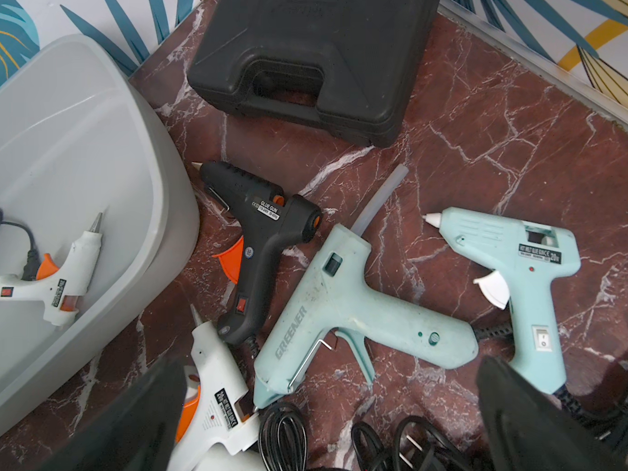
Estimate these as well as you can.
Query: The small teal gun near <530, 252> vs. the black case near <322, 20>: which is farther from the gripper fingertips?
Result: black case
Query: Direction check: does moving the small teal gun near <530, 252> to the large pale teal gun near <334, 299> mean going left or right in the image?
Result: left
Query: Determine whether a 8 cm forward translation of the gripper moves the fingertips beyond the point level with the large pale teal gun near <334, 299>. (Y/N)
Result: N
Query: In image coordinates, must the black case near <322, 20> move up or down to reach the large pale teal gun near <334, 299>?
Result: down
